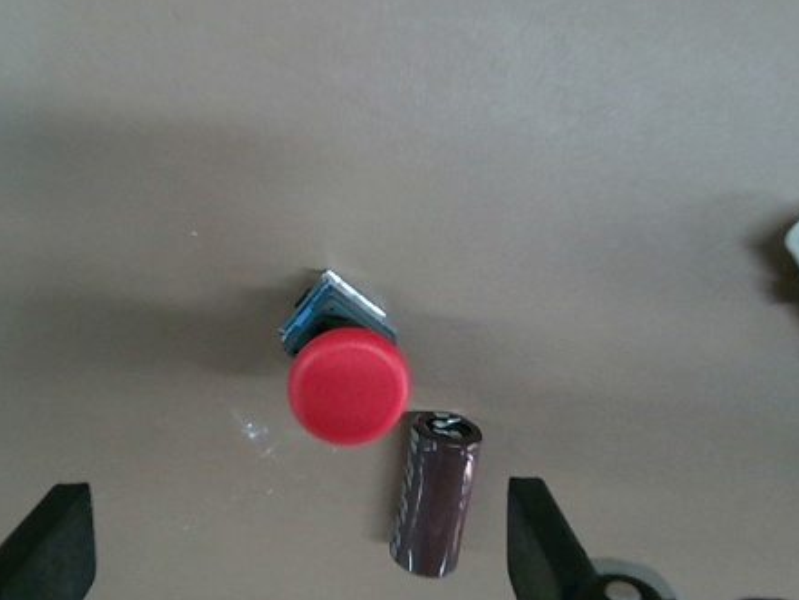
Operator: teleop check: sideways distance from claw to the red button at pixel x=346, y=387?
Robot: My estimate is 0.010 m to the right.
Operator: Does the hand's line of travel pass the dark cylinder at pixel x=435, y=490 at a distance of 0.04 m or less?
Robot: no
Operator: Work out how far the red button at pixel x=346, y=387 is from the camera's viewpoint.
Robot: I'd say 0.215 m.
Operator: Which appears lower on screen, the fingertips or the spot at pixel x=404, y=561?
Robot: In the picture, the spot at pixel x=404, y=561 appears lower than the fingertips.
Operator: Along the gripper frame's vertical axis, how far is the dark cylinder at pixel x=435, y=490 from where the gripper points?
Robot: You'd move 0.052 m down.
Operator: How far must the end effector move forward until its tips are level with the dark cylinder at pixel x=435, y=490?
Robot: 0.113 m ahead.
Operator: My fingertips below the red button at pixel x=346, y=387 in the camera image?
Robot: Yes.
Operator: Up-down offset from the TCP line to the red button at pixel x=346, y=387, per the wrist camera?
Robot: Moving 0.010 m up aligns it.
